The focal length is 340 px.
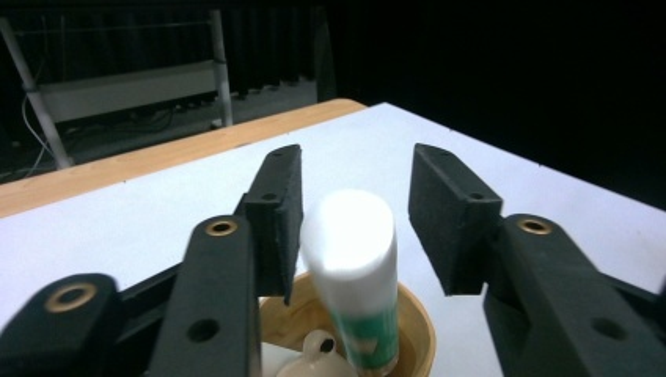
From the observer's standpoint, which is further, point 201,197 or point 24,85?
point 24,85

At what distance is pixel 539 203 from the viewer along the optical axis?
0.346 metres

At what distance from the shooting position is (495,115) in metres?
0.898

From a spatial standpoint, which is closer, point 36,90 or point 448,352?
point 448,352

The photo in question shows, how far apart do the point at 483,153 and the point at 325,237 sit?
1.287 ft

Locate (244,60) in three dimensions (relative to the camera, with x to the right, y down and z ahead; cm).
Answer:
(-56.1, -81.3, 215.5)

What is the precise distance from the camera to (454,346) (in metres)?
0.213

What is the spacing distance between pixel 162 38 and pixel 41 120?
0.758 m

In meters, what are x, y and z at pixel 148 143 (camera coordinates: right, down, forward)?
(-0.931, -0.228, 1.715)

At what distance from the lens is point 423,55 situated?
3.520ft

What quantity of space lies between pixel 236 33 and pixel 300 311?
219.8 centimetres

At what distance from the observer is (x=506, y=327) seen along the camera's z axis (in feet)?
0.233

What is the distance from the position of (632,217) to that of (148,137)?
1.944 meters

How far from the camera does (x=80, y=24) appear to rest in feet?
5.023

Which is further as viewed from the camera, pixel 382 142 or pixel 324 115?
pixel 324 115

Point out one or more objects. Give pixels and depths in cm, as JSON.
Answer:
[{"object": "green-and-white tube", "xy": [354, 275], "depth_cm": 9.2}]

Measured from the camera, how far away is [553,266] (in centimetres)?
6.0

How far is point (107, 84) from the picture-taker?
142.1 centimetres
